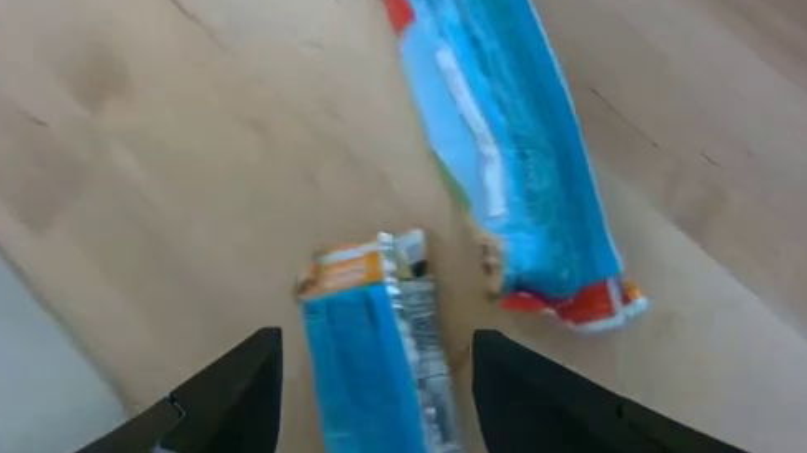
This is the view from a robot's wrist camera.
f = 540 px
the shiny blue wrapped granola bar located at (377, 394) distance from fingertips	0.030m
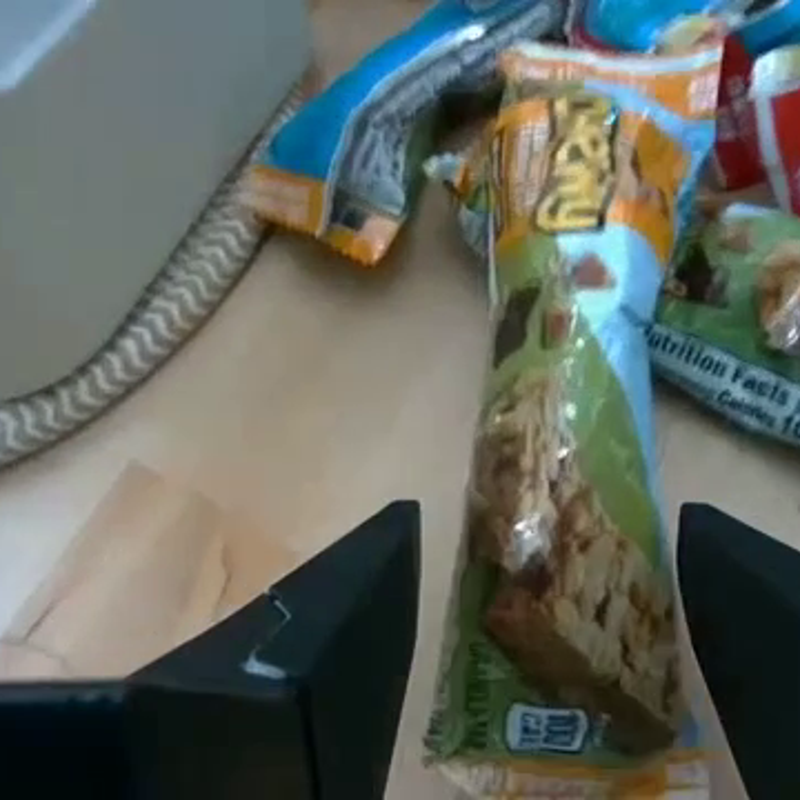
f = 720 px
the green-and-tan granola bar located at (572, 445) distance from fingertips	0.017m
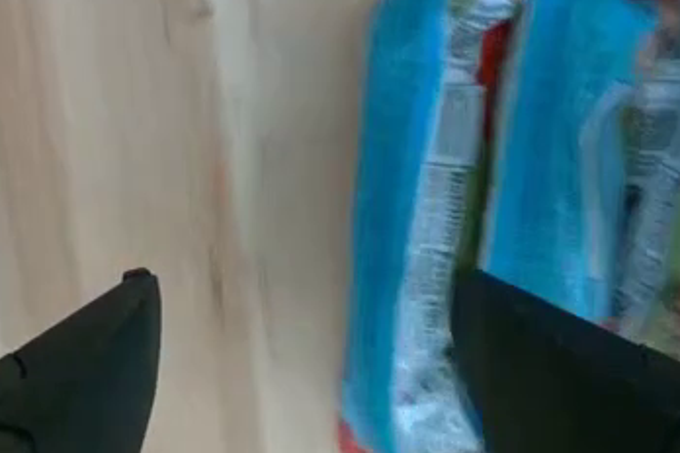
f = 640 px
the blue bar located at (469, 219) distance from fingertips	0.052m
